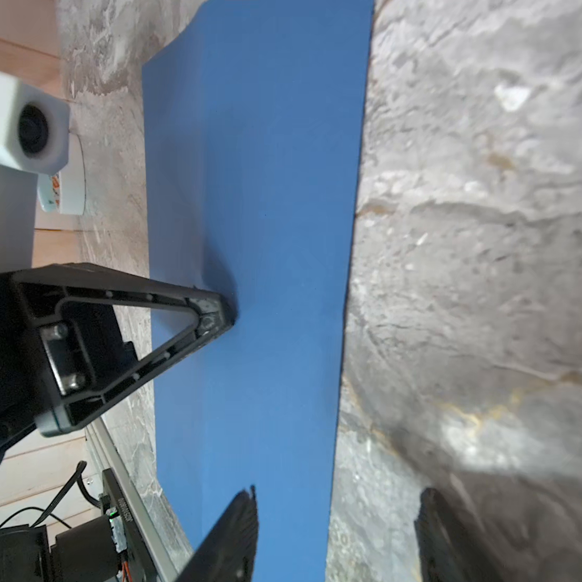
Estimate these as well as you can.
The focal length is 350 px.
Should you shift left or right to be lined up with the blue paper seen at <252, 90>?
That's left.
How far up or down in the gripper frame must the TCP shift to be aligned with the blue paper seen at <252, 90>? No need to be exact.
That's 99 mm up, gripper frame.
What's the depth of the blue paper seen at <252, 90> in this frame? No need to be exact.
Maybe 140 mm.
